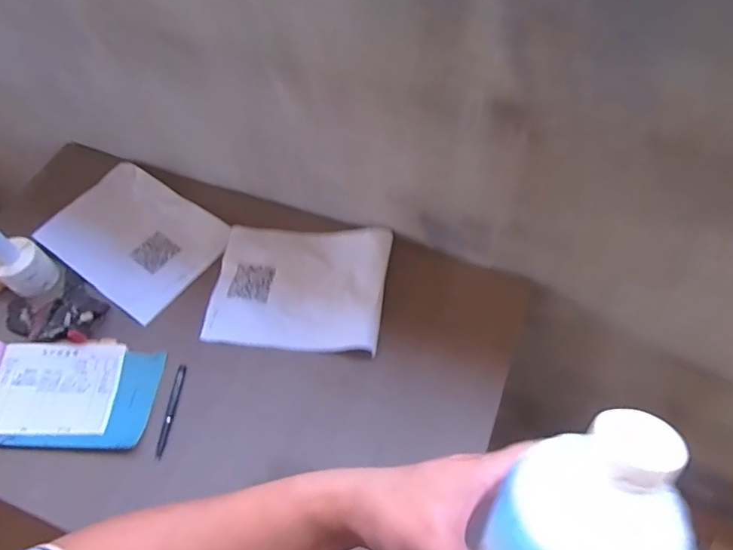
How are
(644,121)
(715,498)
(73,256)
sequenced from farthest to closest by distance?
(715,498) → (73,256) → (644,121)

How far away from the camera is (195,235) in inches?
33.34

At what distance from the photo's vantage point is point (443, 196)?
0.724m

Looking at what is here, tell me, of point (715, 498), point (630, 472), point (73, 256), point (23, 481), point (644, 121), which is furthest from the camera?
point (715, 498)

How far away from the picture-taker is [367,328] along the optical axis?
723 mm

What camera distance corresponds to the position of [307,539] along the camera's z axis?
305 mm

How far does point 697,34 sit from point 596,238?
289 mm

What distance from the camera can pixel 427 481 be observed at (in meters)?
0.287

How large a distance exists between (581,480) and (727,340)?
62.1 cm

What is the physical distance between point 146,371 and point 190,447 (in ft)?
0.428

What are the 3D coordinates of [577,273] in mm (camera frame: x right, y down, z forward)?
(312, -1, 747)

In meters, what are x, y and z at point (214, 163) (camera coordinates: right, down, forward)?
(-0.242, -0.175, 0.825)

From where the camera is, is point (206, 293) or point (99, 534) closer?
point (99, 534)

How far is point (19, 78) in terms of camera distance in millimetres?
1033

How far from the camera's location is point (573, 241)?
700 mm

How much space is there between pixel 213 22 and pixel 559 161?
453mm

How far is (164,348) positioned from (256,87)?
0.389 metres

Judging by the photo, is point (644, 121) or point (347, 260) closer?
point (644, 121)

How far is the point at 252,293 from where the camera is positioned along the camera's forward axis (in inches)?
30.87

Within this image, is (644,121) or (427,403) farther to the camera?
(427,403)

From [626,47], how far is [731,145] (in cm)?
14.8

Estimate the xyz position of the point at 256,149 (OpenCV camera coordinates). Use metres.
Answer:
(-0.168, -0.188, 0.789)

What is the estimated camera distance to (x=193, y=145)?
81.3 cm
